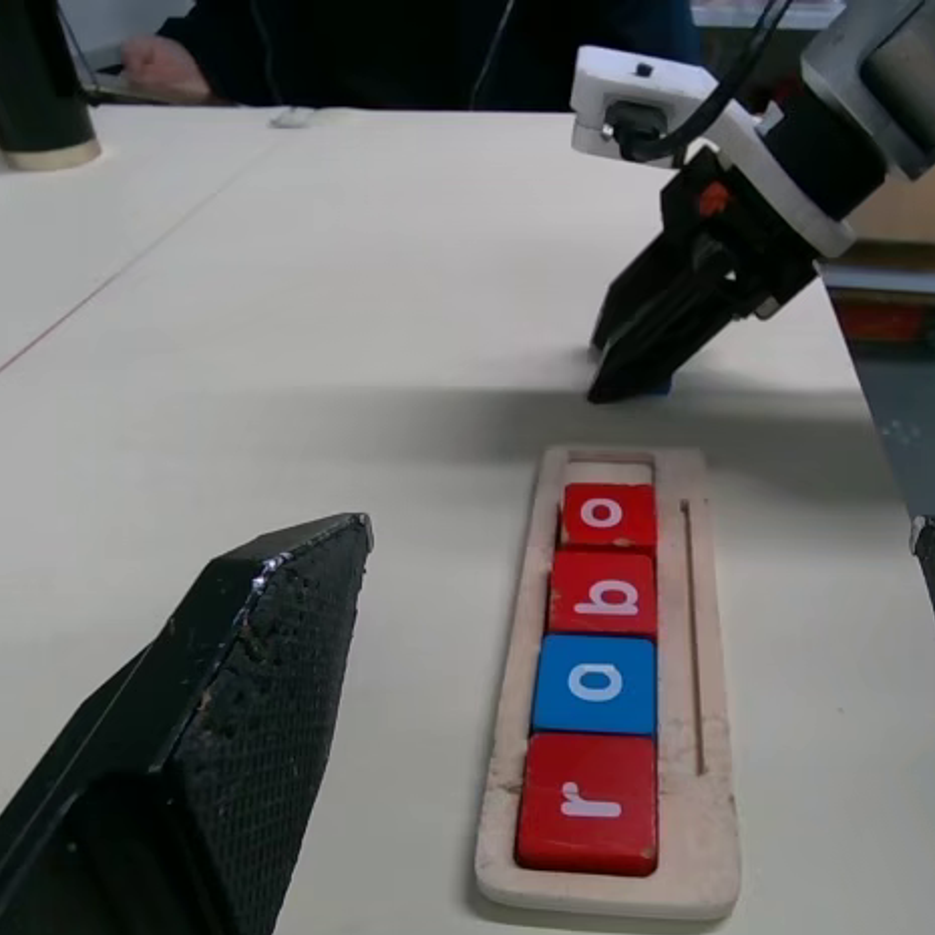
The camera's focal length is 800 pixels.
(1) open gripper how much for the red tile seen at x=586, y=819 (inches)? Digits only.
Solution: 1.2
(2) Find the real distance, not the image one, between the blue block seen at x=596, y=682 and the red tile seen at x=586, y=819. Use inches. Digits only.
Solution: 1.5
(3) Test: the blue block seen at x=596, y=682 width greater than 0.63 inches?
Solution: yes
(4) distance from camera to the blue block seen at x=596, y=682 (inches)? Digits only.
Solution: 8.3
